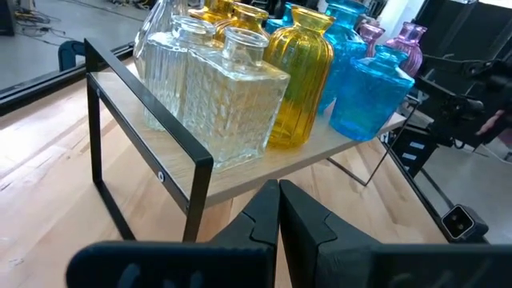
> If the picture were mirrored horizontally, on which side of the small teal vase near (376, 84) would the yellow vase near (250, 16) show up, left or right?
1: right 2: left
1
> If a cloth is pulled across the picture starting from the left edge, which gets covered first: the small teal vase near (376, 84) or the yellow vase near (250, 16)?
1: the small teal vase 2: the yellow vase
2
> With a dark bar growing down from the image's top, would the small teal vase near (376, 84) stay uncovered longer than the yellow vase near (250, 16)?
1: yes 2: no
1
